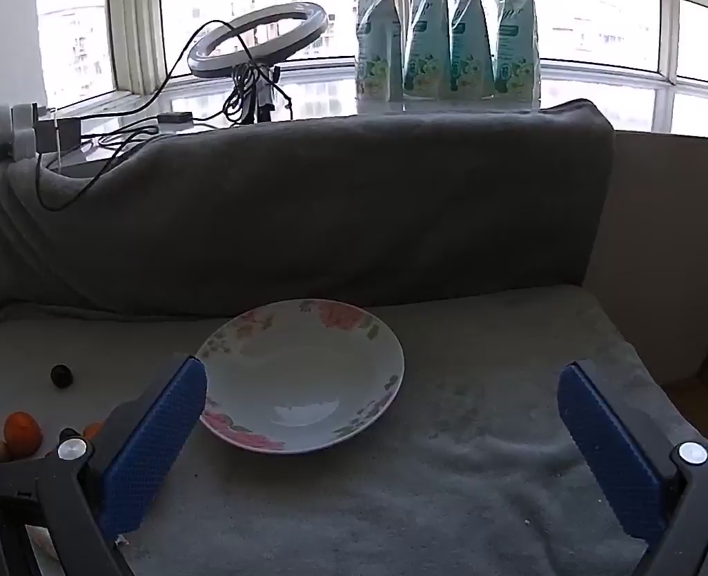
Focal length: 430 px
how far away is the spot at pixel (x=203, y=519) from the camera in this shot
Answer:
About 25.5 cm.
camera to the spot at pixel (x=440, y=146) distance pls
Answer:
About 36.3 cm.
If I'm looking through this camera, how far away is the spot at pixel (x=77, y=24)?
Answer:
About 71.0 cm.
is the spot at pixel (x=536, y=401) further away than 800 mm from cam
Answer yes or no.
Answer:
No.
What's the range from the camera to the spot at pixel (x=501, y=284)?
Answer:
About 45.0 cm.
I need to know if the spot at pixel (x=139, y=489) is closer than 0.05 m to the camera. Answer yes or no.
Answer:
No.
